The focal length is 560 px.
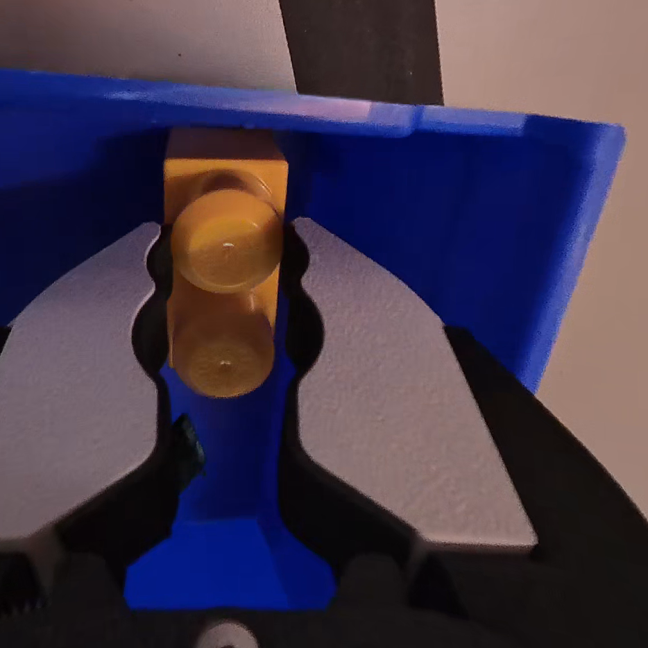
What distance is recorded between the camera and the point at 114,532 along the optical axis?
69 millimetres

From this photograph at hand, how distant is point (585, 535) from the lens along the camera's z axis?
7.3 cm

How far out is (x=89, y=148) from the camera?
156 millimetres

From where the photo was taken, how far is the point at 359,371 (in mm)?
89

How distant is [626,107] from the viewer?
0.703ft

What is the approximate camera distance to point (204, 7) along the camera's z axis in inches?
5.85

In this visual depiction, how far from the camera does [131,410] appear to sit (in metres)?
0.077
